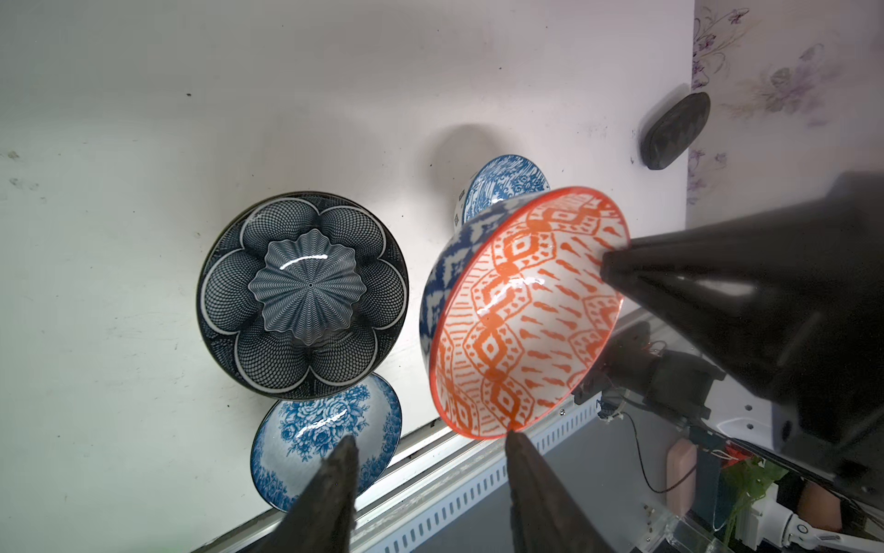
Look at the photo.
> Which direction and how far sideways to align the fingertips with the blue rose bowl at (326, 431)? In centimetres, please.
10.5 left
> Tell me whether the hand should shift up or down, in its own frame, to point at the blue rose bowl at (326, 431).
down
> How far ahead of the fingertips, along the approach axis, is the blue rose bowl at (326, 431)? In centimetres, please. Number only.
13.8
